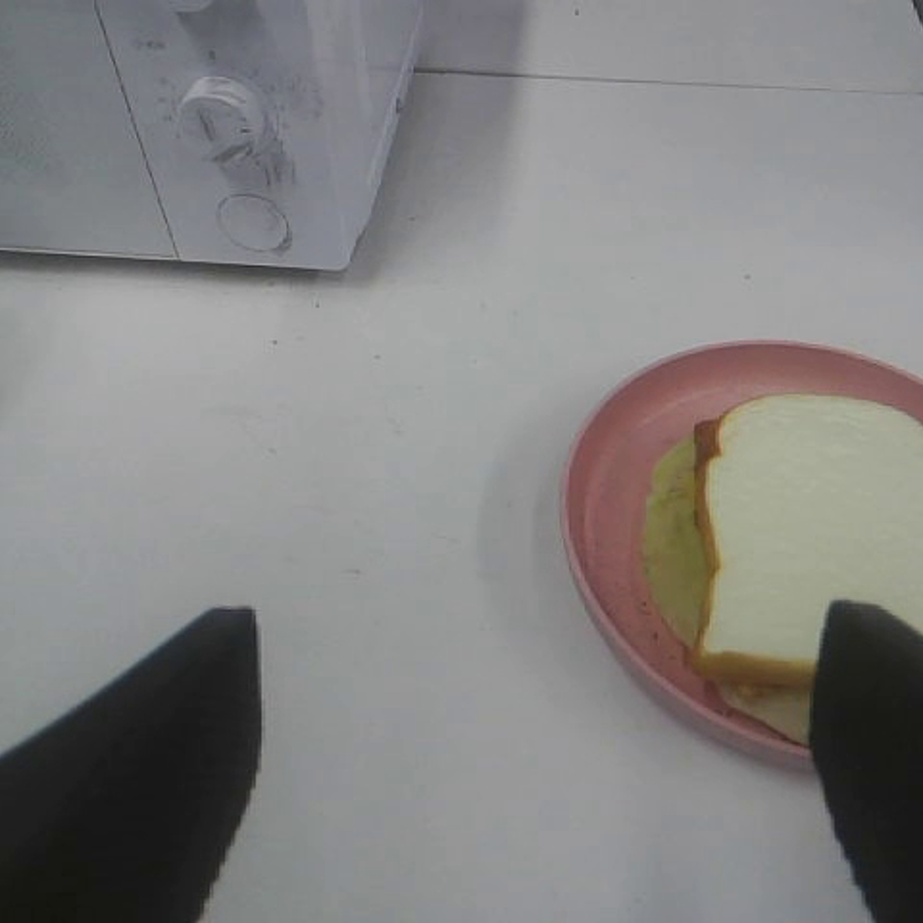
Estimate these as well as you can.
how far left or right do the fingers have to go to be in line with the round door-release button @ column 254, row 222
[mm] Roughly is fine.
139 mm to the left

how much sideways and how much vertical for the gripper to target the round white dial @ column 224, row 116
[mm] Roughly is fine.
135 mm to the left; 46 mm up

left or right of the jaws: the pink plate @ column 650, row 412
right

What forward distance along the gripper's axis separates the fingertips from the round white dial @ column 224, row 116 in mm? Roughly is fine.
around 362 mm

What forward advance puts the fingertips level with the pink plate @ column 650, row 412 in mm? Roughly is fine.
around 330 mm

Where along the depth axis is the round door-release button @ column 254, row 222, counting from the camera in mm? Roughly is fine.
around 504 mm

